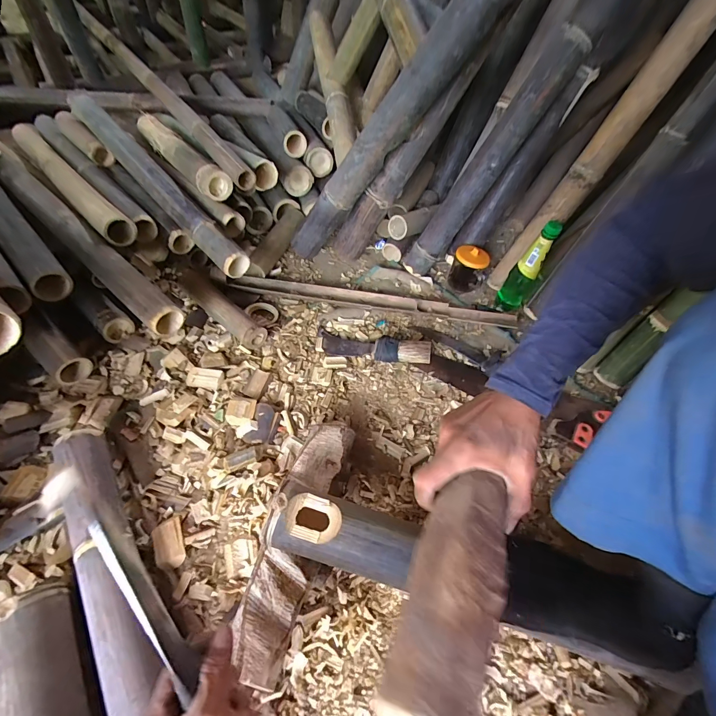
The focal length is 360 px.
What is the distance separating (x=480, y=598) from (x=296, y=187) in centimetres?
92.7

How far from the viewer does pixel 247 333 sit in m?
0.67

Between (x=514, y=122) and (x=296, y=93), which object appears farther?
(x=296, y=93)

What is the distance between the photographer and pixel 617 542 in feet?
0.98

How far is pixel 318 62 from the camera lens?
36.67 inches

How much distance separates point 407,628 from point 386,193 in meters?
0.73

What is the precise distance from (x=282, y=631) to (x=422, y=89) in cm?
80.3

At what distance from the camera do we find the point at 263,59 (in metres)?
1.44

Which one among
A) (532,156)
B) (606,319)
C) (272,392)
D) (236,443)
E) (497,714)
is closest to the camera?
(606,319)

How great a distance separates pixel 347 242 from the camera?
0.84 meters

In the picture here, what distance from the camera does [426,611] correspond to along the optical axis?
9.60 inches

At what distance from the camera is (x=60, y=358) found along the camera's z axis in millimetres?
593

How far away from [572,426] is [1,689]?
2.677 feet

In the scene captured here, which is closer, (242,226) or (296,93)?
(242,226)

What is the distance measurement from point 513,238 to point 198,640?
3.656ft

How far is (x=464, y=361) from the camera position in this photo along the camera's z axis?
73.6 centimetres

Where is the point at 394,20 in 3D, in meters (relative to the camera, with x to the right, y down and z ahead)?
(0.064, -0.599, 0.632)

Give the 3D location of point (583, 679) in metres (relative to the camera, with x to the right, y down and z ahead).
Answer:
(0.281, 0.401, 0.445)

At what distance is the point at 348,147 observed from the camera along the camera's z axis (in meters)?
0.74

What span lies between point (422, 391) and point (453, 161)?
70.7 cm

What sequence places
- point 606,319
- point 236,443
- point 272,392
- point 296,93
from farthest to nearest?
point 296,93
point 272,392
point 236,443
point 606,319

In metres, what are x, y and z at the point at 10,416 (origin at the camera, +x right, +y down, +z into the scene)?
(-0.566, 0.096, 0.581)

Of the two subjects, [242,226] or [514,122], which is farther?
[242,226]
